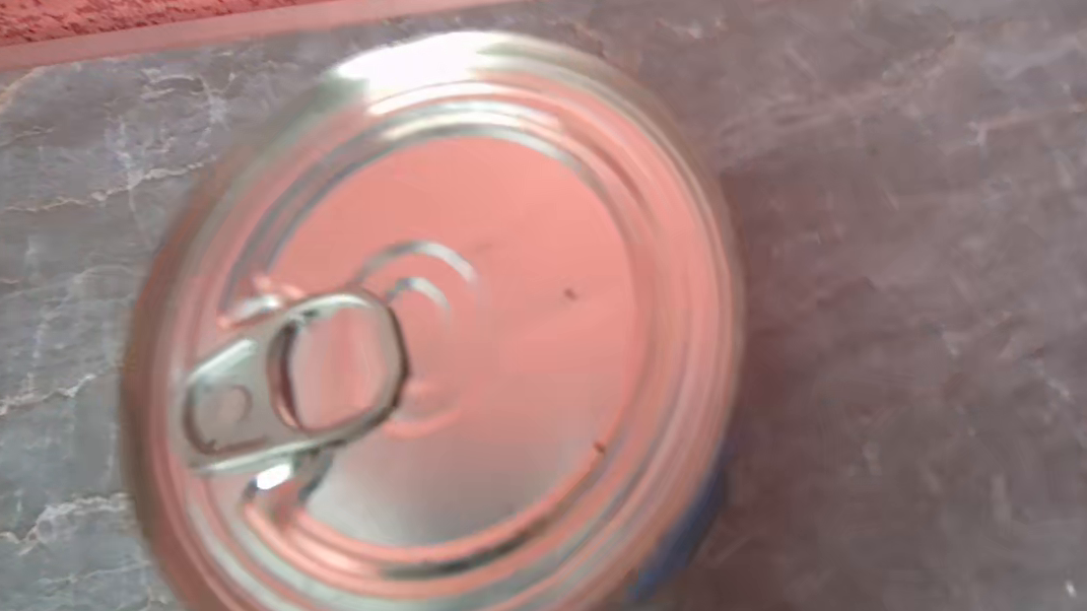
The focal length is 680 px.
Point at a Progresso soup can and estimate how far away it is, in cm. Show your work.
Position in the image: (434, 348)
Edge pixels: (123, 453), (738, 264)
Size in the image = sqrt((738 - 123)^2 + (453 - 264)^2) = 643 px
Physical size ≈ 8.5 cm
Depth = focal length * physical size / size in the image = 680 * 8.5 / 643 = 9.0 cm
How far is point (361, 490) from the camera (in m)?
0.088
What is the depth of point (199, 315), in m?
0.097
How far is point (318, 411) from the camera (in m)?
0.092
